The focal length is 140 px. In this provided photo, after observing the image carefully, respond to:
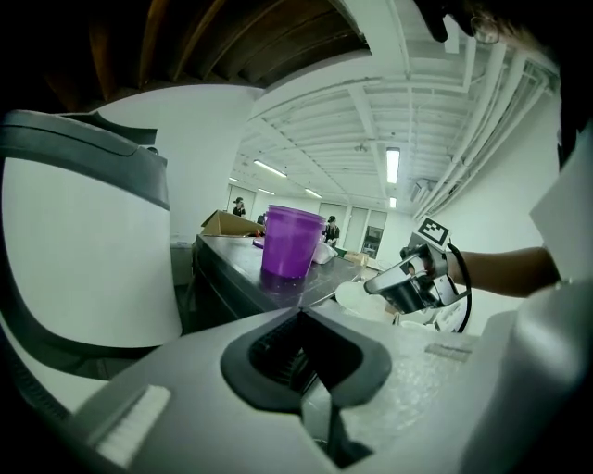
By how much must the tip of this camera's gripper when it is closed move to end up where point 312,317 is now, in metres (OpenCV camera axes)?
(0.002, 0.002, -0.020)

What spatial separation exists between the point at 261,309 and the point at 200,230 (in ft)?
4.737

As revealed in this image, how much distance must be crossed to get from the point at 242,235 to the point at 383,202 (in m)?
4.382

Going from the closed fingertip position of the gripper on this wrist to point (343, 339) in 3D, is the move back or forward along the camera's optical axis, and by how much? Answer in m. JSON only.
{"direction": "back", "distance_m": 0.045}

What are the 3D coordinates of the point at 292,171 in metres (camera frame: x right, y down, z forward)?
(-0.170, -2.027, 4.002)

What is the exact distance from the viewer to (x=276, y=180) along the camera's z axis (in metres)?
4.295

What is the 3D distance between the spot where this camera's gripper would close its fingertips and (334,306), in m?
0.258

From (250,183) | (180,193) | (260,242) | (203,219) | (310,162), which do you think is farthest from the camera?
(250,183)

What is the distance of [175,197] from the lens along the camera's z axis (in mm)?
992

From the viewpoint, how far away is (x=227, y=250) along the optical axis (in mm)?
415

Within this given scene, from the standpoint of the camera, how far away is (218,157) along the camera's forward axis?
1201mm

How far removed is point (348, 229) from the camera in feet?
14.831

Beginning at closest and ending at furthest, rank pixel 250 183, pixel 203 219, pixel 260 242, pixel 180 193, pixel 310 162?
pixel 260 242, pixel 180 193, pixel 203 219, pixel 310 162, pixel 250 183

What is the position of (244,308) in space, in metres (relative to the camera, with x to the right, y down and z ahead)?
(-0.115, 0.152, 0.271)

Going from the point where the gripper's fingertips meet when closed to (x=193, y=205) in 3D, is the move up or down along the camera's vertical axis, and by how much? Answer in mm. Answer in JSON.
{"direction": "up", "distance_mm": 368}

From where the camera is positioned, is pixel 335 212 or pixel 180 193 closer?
pixel 180 193

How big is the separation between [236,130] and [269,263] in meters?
1.652

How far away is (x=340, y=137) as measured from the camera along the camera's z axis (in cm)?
205.6

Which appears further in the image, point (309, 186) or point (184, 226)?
point (309, 186)

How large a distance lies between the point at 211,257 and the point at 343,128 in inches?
98.01

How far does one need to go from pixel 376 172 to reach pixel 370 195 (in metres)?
1.643

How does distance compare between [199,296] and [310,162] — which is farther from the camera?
[310,162]

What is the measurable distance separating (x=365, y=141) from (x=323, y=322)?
2392 mm

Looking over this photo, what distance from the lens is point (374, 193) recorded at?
4.041 metres

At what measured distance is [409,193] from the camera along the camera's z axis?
10.216 ft

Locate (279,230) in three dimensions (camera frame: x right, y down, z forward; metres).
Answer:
(-0.043, -0.017, 0.322)

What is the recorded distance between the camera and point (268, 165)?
339.6 cm
